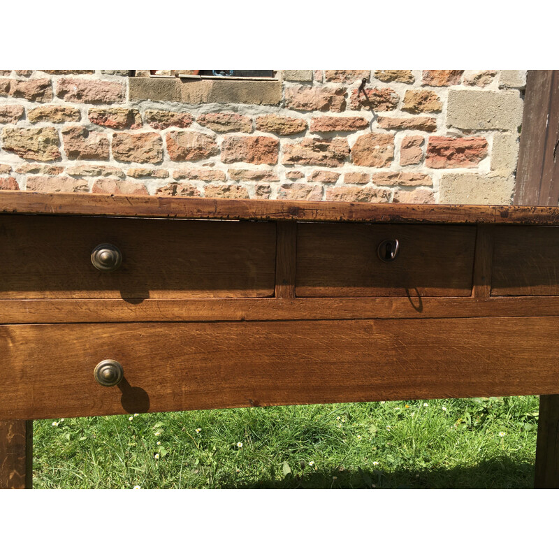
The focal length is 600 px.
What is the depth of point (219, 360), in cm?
97.3
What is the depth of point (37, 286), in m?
0.930
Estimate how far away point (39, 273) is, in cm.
92.9
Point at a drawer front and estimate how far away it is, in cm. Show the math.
Location: (379, 277)
Edges: (297, 260), (473, 260)
Size in the image = 473 - 297 = 176 px
Physical size ≈ 29.0 cm
Depth = focal length · physical size / size in the image = 600 · 29.0 / 176 = 98.9 cm
